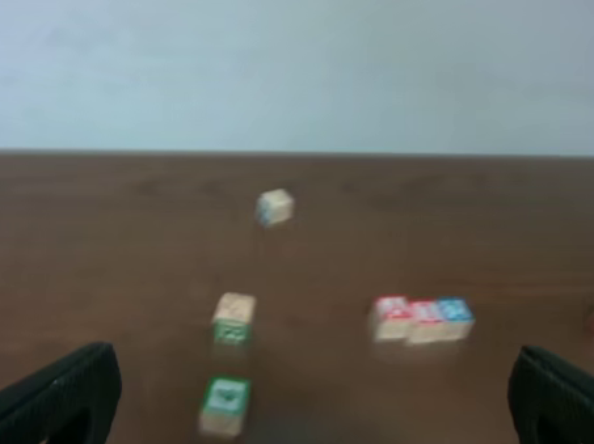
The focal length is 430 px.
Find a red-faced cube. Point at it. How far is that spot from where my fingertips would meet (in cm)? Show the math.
Where the fingertips would meet: pixel (307, 366), depth ~ 9.5 cm
Red-faced cube: pixel (391, 308), depth ~ 41.2 cm
Ahead = object depth - fingertip depth = 41.2 - 9.5 = 31.7 cm
Right of the fingertips ~ 7.8 cm
Down from the fingertips ~ 5.6 cm
Straight-line distance = sqrt(ahead**2 + right**2 + down**2) = sqrt(31.7**2 + 7.8**2 + 5.6**2) = 33.1 cm
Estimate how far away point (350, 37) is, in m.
0.648
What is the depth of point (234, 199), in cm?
57.4
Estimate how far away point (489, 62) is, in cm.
72.1
